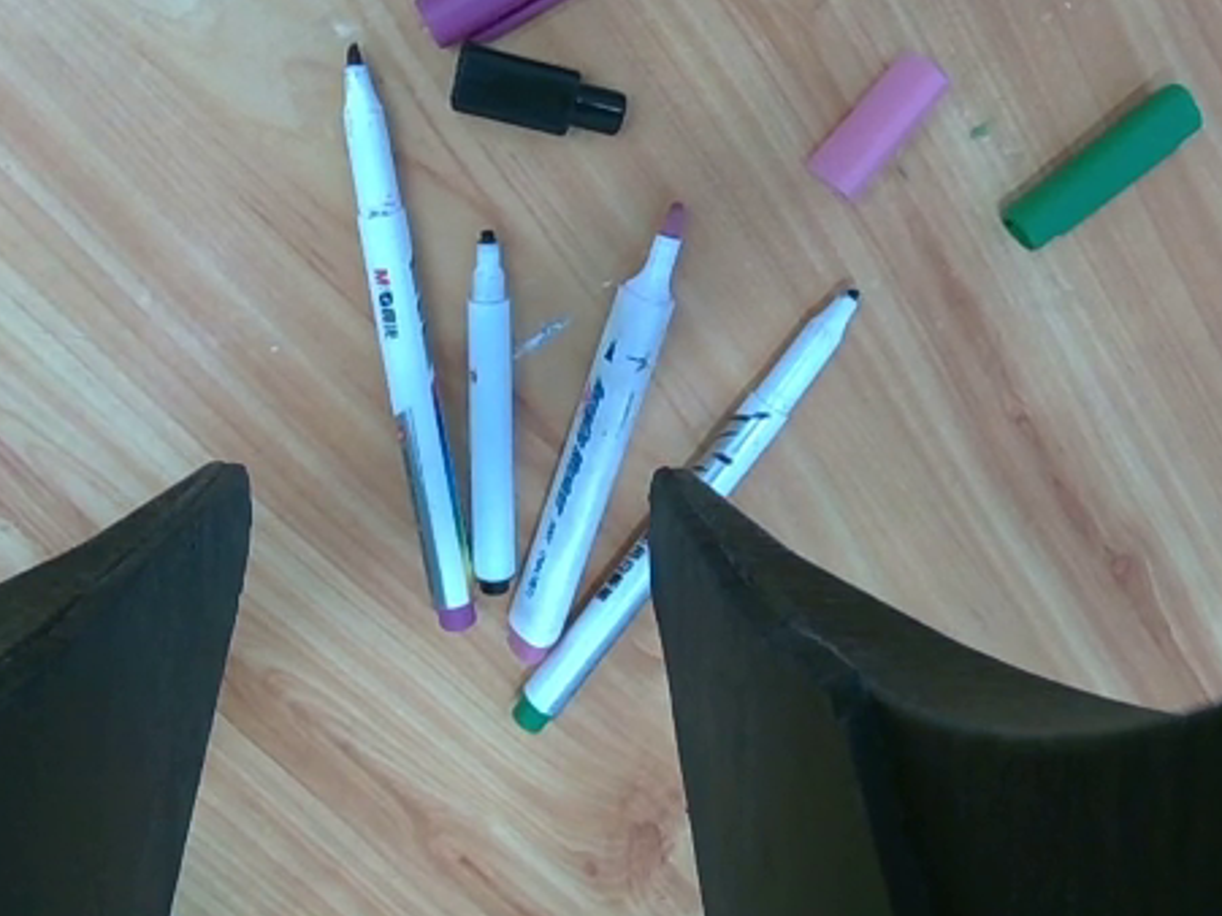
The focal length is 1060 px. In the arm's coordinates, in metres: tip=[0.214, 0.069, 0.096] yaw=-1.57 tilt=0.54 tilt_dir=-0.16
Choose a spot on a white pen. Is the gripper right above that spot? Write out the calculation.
White pen: pixel (386, 245)
Going straight down, the gripper lands at: (424, 332)
Gap right in the image ~ -0.008 m
Gap up in the image ~ 0.018 m
Image right, in the arm's axes = (cos(yaw), sin(yaw)) = (cos(-1.57), sin(-1.57)) = (0.001, -1.000)
Image up, in the arm's axes = (-sin(yaw), cos(yaw)) = (1.000, 0.001)
Move = gap right * image right + gap up * image up = -0.008 * (0.001, -1.000) + 0.018 * (1.000, 0.001) = (0.018, 0.008) m
Goal = tip + move = (0.214, 0.069) + (0.018, 0.008) = (0.232, 0.077) m
Distance to move = sqrt(0.018**2 + 0.008**2) = 0.01970 m
Lined up (within 0.02 m)? 0.01970 < 0.02, so yes
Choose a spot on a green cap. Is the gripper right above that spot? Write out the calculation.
Green cap: pixel (1139, 142)
Going straight down, the gripper lands at: (424, 332)
Gap right in the image ~ 0.149 m
Gap up in the image ~ 0.039 m
Image right, in the arm's axes = (cos(yaw), sin(yaw)) = (cos(-1.57), sin(-1.57)) = (0.001, -1.000)
Image up, in the arm's axes = (-sin(yaw), cos(yaw)) = (1.000, 0.001)
Move = gap right * image right + gap up * image up = 0.149 * (0.001, -1.000) + 0.039 * (1.000, 0.001) = (0.039, -0.149) m
Goal = tip + move = (0.214, 0.069) + (0.039, -0.149) = (0.253, -0.080) m
Distance to move = sqrt(0.039**2 + (-0.149)**2) = 0.154 m
Lined up (within 0.02 m)? 0.154 >= 0.02, so no
